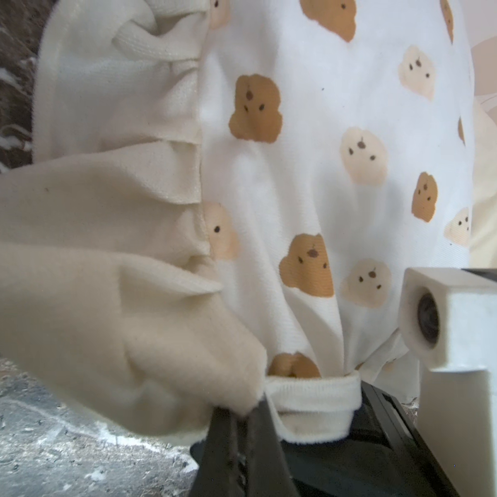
The distance from the camera to the tan blob near <254, 123> comes out to 5 in.
